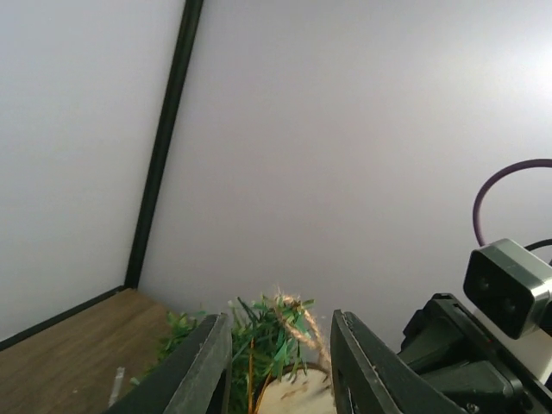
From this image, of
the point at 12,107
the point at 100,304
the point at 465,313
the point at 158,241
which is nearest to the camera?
the point at 465,313

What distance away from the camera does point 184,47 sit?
798mm

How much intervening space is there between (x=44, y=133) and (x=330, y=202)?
564 millimetres

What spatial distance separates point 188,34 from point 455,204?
2.315 ft

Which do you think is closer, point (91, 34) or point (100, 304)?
point (91, 34)

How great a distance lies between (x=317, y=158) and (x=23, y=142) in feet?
1.79

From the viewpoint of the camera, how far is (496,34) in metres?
0.60

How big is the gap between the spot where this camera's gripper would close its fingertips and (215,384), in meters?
0.02

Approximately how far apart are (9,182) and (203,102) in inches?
17.06

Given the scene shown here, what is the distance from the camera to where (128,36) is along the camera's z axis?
0.67m

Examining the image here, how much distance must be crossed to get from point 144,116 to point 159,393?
0.83 meters

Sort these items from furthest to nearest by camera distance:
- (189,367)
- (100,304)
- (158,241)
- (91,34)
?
(158,241), (100,304), (91,34), (189,367)

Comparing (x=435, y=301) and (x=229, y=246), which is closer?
(x=435, y=301)

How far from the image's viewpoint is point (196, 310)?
0.92 metres

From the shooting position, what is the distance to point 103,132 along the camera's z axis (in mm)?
699

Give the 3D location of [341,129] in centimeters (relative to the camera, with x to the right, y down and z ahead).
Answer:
(13.2, -17.2, 72.4)

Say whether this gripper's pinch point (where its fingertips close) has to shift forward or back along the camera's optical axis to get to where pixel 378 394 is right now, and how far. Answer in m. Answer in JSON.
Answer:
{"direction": "back", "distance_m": 0.038}

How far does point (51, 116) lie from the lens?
1.913ft

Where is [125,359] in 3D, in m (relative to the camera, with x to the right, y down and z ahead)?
(-0.313, 0.304, 0.681)

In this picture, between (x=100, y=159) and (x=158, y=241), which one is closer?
(x=100, y=159)

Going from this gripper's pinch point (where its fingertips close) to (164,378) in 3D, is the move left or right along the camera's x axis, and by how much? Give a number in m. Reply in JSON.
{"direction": "left", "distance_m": 0.021}

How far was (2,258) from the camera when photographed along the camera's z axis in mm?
594

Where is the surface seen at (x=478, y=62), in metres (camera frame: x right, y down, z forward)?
(0.370, -0.274, 0.622)

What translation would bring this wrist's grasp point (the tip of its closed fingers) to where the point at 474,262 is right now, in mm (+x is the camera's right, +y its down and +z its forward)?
(117, -3, 106)

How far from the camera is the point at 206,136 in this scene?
83.6 centimetres

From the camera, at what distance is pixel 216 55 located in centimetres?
79.5

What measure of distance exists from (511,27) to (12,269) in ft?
3.31
